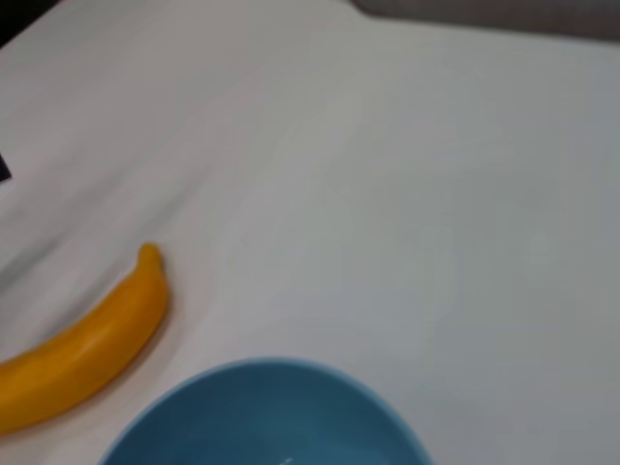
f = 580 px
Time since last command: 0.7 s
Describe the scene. A yellow-orange banana and a blue bowl are on a pale, mostly empty surface. Both are cut off by the edges of the photo. Dark and grey areas show at the upper corners.
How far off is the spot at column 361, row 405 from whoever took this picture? 24.9 cm
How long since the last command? 0.7 s
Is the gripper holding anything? Nothing can be seen held in a gripper in this view.
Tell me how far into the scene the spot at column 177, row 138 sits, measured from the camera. 50.4 cm
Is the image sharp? No, it looks soft and somewhat blurry.
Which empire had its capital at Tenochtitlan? The Aztec Empire
